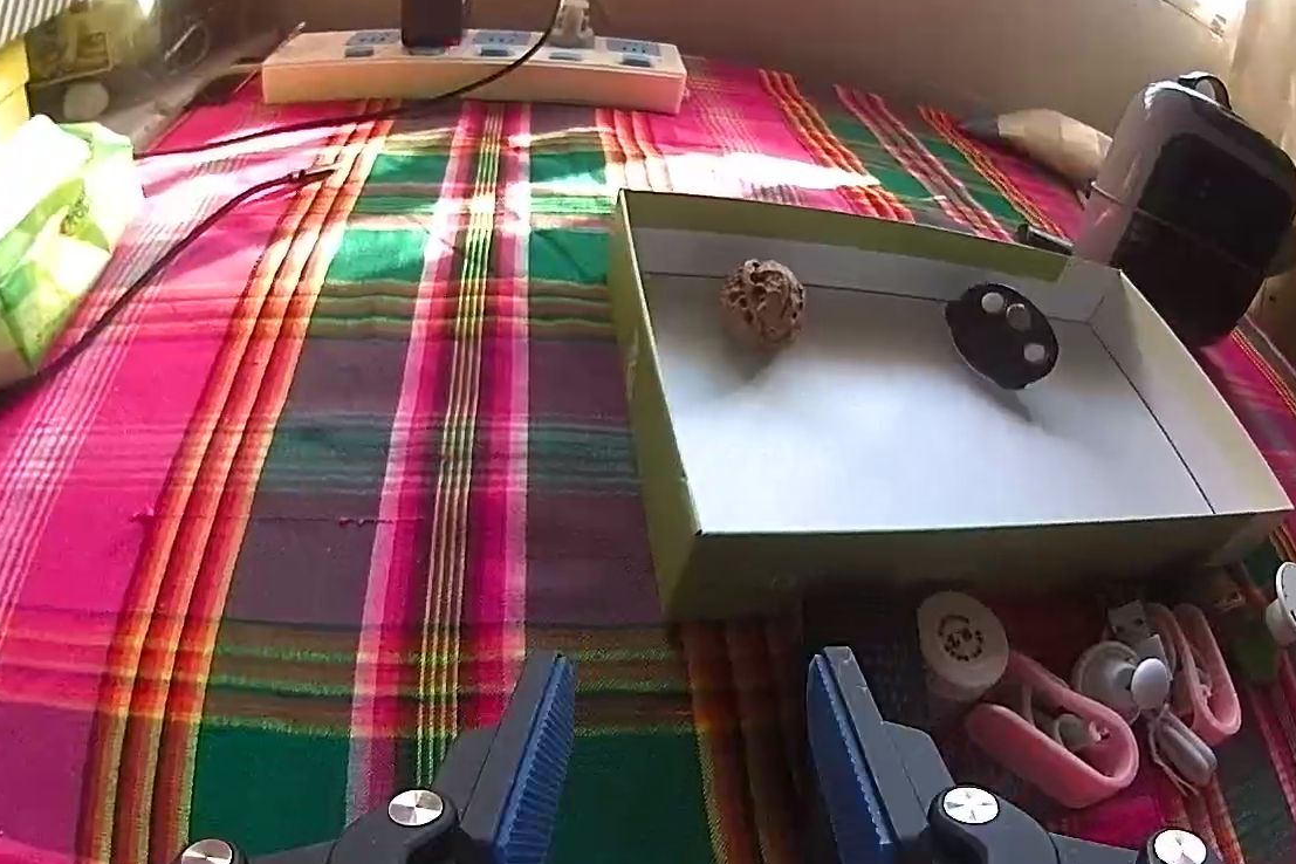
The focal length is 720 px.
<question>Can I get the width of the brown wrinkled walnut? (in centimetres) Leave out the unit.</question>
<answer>2.6</answer>
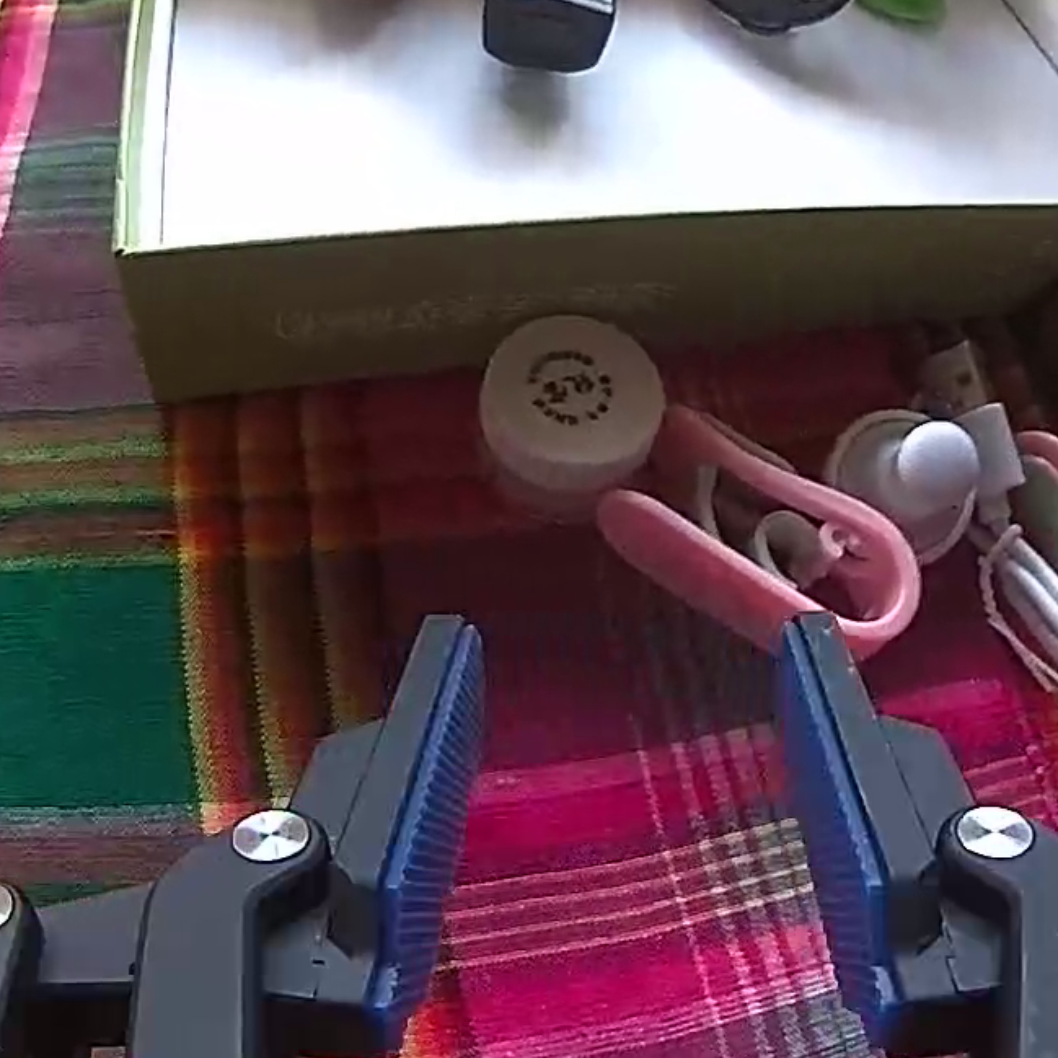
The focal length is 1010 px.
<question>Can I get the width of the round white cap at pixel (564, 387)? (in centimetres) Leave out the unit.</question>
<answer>2.9</answer>
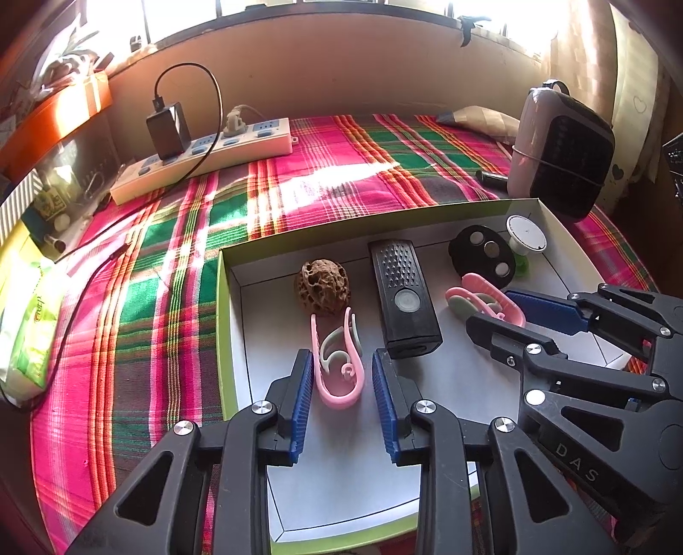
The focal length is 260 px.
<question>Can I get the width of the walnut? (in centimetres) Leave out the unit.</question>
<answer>2.8</answer>
